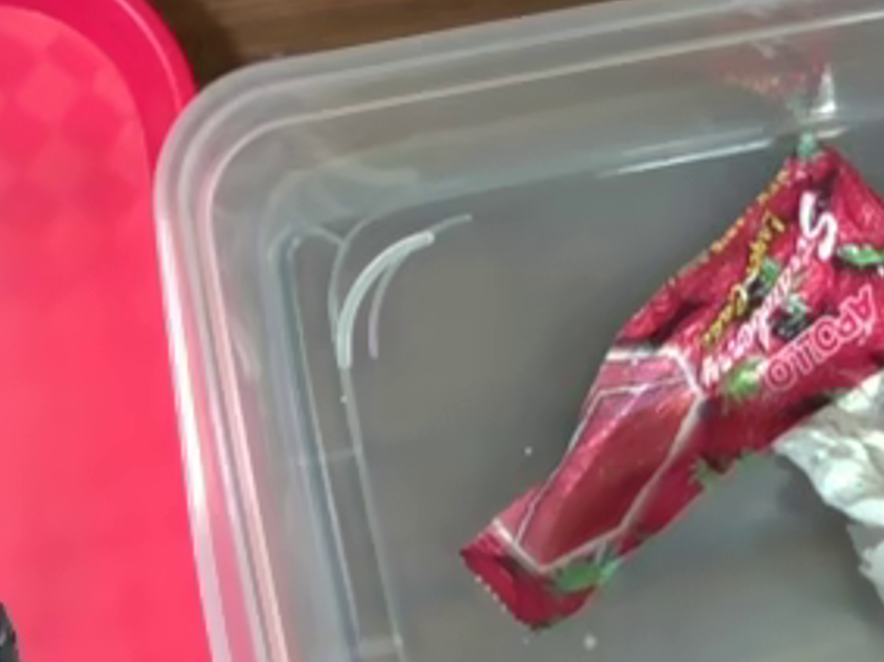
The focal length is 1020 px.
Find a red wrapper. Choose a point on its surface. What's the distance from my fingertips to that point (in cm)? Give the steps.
Where the fingertips would meet: pixel (501, 649), depth ≈ 9.5 cm
Red wrapper: pixel (716, 413), depth ≈ 24.1 cm
Ahead = object depth - fingertip depth = 24.1 - 9.5 = 14.6 cm
Right of the fingertips ≈ 5.1 cm
Down from the fingertips ≈ -0.2 cm
Straight-line distance = √(ahead² + right² + down²) = √(14.6² + 5.1² + (-0.2)²) = 15.5 cm
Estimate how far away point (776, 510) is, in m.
0.261
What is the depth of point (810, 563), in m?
0.262
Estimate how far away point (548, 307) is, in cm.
25.4
